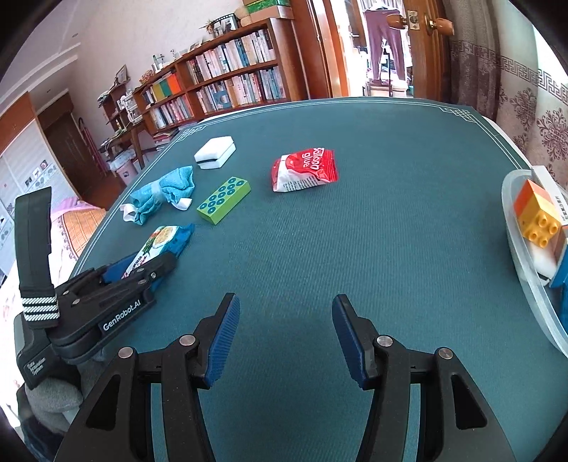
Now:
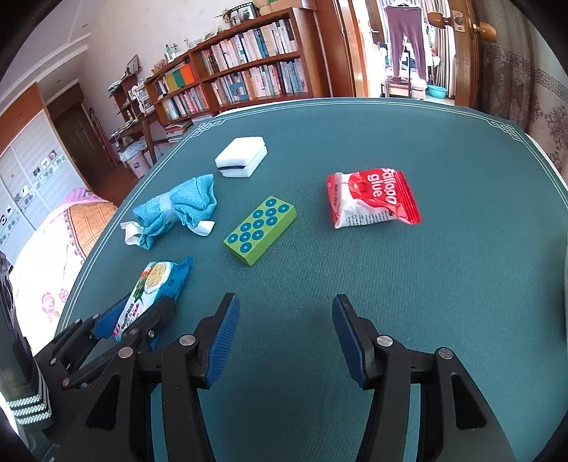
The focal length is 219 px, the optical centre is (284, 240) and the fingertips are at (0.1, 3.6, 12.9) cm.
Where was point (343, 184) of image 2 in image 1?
[281, 161]
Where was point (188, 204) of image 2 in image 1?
[172, 186]
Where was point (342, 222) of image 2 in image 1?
[279, 187]
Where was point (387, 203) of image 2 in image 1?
[311, 169]
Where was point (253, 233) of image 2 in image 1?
[217, 200]
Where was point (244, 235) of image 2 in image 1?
[211, 202]
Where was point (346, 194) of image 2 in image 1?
[282, 167]
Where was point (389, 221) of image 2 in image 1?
[319, 186]
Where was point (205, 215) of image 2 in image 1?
[185, 194]
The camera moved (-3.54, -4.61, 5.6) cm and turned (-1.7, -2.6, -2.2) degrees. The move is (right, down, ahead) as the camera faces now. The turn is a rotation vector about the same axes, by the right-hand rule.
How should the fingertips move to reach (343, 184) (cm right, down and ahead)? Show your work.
In image 1: (281, 161)
Lens distortion: small
With the camera's turn undone = (281, 161) rotated by (1.7, 2.6, 2.2) degrees = (294, 154)
Disparity in x = 294 − 343 = -49 px
Pixels from centre = 294 − 284 = 10 px
Depth = (focal length × move right − pixels from centre × move ahead) ÷ disparity = (219 × (-3.54) − 10 × 5.6) ÷ (-49) = (-775.26 − 56) ÷ (-49) = -831.26 ÷ (-49) = 17.0 cm
Right of the camera ≈ 4.8 cm
Down from the camera ≈ -4.5 cm
Offset = (right, down, depth) − fingertips = (4.8, -4.5, 17.0) − (0.1, 3.6, 12.9) = (4.7, -8.1, 4.1) cm
Between the fingers? no
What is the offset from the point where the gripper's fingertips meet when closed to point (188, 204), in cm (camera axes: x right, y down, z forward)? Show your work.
In image 1: (172, 186)
Lens distortion: too large to triangulate
Estimated depth ≈ 19.0 cm
Right of the camera ≈ -9.1 cm
Down from the camera ≈ -3.4 cm
Offset = (right, down, depth) − fingertips = (-9.1, -3.4, 19.0) − (0.1, 3.6, 12.9) = (-9.2, -7.0, 6.1) cm
Between the fingers? no
